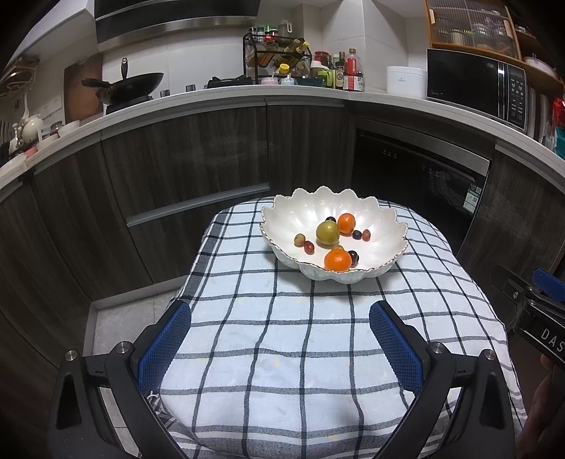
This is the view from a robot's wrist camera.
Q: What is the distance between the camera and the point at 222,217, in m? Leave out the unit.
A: 0.53
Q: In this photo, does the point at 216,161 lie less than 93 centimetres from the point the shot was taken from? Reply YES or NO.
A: YES
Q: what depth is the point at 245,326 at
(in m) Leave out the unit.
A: 0.29
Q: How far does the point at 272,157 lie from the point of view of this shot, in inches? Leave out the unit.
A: 31
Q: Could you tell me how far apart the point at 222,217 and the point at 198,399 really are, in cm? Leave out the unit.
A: 42
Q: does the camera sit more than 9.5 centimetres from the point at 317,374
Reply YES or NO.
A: YES
